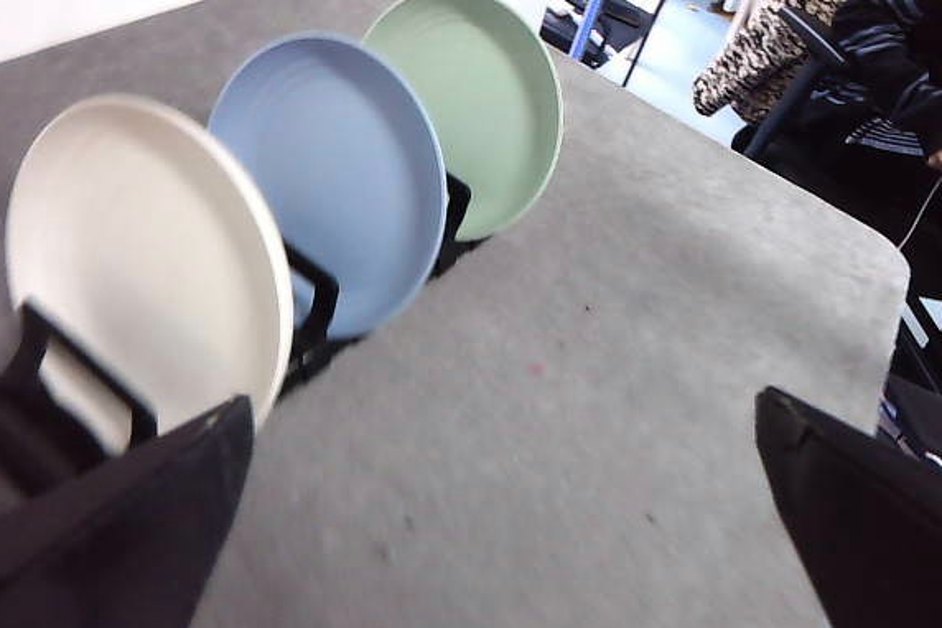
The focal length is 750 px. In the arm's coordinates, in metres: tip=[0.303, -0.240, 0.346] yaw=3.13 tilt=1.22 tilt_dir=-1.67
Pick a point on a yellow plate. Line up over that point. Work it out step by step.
Yellow plate: at (134, 256)
Going straight down, the gripper lands: below the image
Error right in the image ≈ -0.176 m
Error up in the image ≈ 0.268 m
Image right, in the arm's axes = (cos(yaw), sin(yaw)) = (cos(3.13), sin(3.13)) = (-1.000, 0.012)
Image up, in the arm's axes = (-sin(yaw), cos(yaw)) = (-0.012, -1.000)
Move = error right * image right + error up * image up = -0.176 * (-1.000, 0.012) + 0.268 * (-0.012, -1.000) = (0.173, -0.270) m
Target = tip + move = (0.303, -0.240) + (0.173, -0.270) = (0.476, -0.510) m
Length of the move = sqrt(0.173^2 + (-0.270)^2) = 0.321 m
Already lined up (within 0.02 m)? 0.321 >= 0.02, so no
